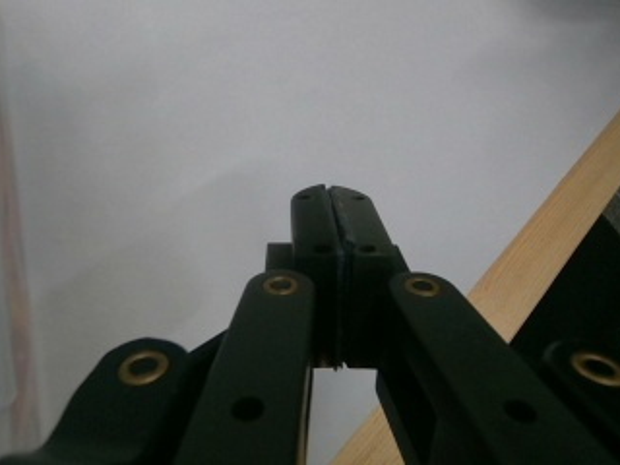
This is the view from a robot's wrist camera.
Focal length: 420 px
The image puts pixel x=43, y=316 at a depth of 4.8 inches.
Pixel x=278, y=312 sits 2.7 inches from the camera.
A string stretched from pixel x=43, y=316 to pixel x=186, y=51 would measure 4.5 inches.
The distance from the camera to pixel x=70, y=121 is 5.8 inches.
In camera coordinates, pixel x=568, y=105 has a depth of 9.2 inches.
